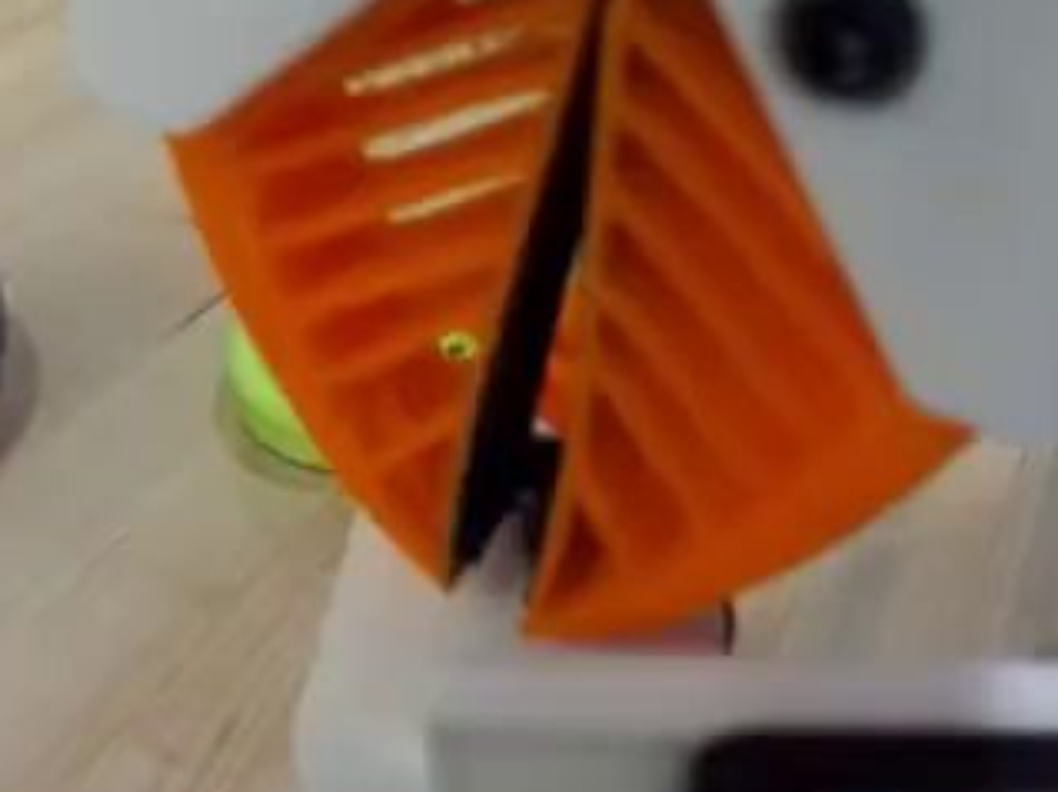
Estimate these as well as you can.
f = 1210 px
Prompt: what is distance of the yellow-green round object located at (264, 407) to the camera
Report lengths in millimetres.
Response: 361 millimeters

